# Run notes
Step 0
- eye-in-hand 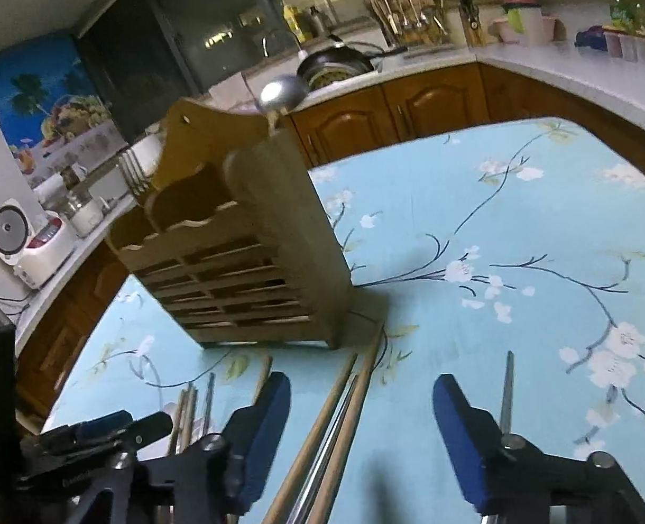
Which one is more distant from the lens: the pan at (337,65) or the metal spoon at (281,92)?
the pan
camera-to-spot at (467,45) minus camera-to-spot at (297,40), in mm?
-219 millimetres
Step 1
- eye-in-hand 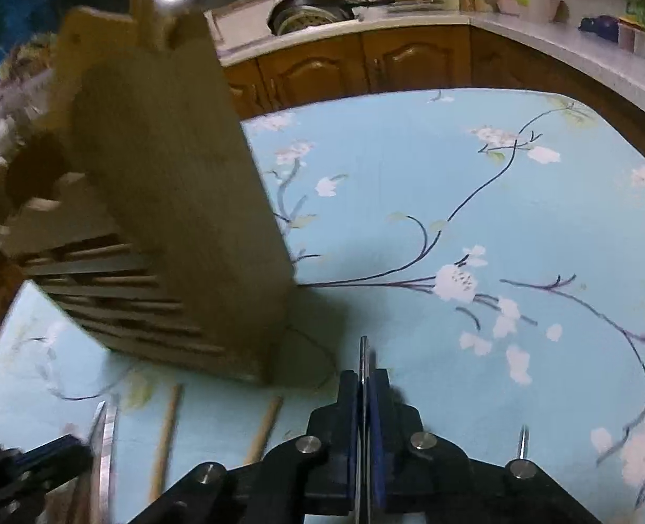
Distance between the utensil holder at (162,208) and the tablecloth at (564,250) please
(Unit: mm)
186 millimetres
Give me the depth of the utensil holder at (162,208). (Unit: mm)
82 millimetres
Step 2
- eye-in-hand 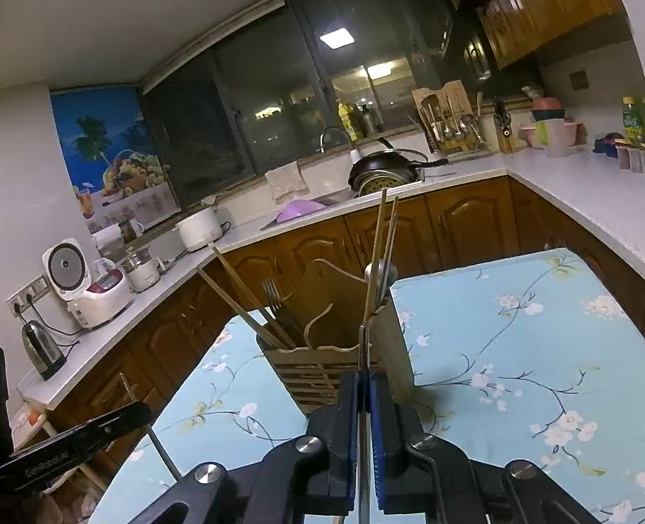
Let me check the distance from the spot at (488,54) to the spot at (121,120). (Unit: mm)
2484 millimetres
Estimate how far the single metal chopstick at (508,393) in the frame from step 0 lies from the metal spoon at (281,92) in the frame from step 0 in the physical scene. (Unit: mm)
216 millimetres
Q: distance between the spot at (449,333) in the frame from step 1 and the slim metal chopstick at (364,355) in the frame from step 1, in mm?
39 millimetres
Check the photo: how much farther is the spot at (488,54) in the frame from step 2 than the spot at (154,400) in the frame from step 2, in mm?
400 millimetres
